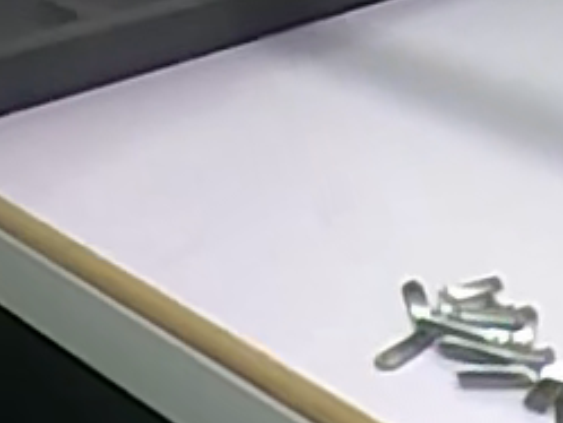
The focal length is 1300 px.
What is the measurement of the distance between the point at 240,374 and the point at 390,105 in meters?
0.228

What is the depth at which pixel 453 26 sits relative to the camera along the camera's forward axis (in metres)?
0.838

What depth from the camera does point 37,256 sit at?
57.1cm

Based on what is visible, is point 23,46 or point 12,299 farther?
point 23,46

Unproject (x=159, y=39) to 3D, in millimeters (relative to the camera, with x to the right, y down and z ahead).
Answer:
(-65, -91, 690)

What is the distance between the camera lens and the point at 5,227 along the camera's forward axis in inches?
22.93

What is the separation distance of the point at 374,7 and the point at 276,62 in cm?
10.3

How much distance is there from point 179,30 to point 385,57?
4.57 inches

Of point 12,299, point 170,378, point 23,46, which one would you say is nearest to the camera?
point 170,378

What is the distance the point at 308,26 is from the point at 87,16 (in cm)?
13.5

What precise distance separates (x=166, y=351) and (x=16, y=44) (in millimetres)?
230

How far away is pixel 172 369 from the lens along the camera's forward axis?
526 mm

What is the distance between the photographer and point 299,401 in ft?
1.557

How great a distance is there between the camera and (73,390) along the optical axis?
122.2cm

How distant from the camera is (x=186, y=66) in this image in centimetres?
69.7

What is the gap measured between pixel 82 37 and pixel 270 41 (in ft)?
0.384

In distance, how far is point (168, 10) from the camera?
710 mm

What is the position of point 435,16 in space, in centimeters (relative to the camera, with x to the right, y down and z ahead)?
(9.7, -12.3, 82.8)

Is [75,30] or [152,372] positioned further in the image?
[75,30]

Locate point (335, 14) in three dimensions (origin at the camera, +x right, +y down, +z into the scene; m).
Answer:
(0.032, -0.117, 0.778)

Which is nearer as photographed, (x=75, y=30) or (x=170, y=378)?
(x=170, y=378)

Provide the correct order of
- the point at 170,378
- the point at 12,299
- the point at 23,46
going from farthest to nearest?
the point at 23,46
the point at 12,299
the point at 170,378

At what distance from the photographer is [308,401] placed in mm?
471
